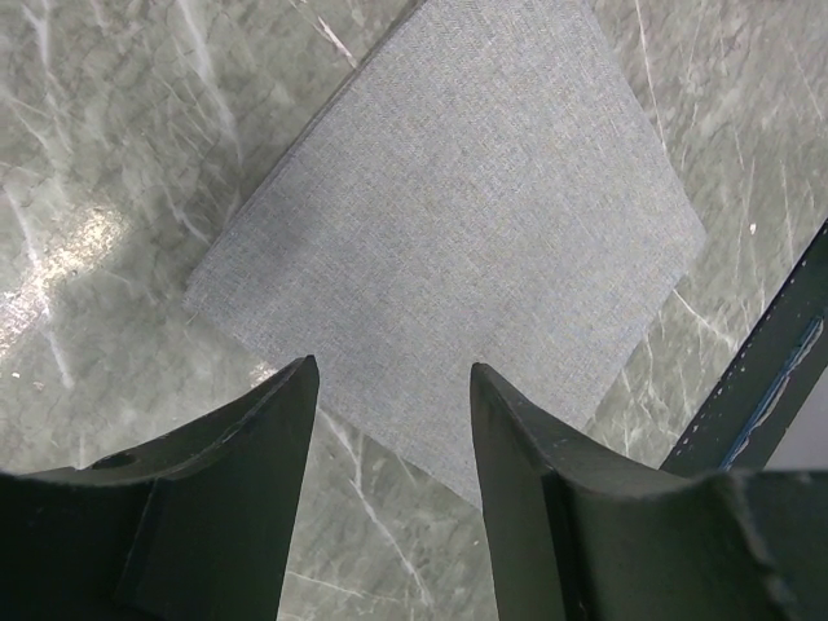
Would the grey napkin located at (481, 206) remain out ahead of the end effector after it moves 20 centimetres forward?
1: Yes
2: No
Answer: 2
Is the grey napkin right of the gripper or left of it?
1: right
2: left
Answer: 1
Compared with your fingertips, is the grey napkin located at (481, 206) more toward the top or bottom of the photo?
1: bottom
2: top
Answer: 2
